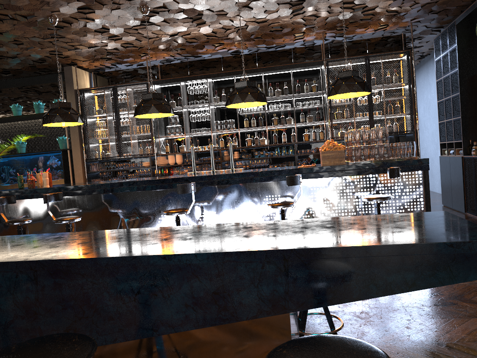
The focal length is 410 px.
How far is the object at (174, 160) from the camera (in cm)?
858.6
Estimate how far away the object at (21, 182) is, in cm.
601.3
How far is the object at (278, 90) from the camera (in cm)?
827.0
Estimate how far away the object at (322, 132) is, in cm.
819.2
